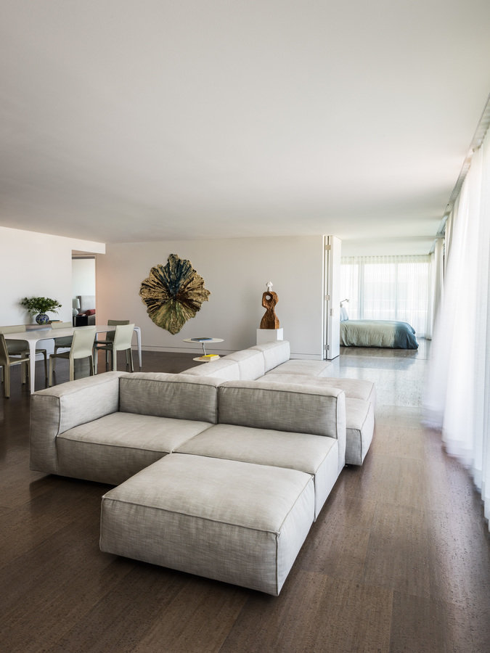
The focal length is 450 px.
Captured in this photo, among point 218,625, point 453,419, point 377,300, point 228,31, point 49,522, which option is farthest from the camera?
point 377,300

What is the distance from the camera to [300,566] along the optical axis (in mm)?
1885

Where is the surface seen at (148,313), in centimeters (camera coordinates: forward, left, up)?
(955, 204, 27)

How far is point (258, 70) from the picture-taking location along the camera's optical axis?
7.31ft

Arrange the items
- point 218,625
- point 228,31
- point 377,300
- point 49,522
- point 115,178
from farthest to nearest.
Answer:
point 377,300 → point 115,178 → point 49,522 → point 228,31 → point 218,625

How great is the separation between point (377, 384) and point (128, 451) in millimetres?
4083

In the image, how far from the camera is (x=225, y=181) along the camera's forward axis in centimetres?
443

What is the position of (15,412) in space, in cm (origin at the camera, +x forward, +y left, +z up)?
(434, 221, -83)

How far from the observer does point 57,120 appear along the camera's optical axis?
9.30ft

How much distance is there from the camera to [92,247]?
9375 millimetres

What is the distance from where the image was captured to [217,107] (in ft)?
8.77

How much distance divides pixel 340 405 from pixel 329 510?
57 cm

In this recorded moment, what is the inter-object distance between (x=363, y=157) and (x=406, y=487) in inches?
99.8

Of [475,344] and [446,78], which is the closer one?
[446,78]

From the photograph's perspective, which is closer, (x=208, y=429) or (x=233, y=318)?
(x=208, y=429)

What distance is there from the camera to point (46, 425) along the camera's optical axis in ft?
8.90

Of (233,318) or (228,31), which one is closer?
(228,31)

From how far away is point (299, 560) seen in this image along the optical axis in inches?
75.9

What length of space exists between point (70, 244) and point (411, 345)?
7.29 metres

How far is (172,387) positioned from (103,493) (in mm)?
744

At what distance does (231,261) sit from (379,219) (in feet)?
10.3

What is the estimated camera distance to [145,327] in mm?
9609

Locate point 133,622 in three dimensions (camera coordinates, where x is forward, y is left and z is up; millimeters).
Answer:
(1536, 378, -1010)
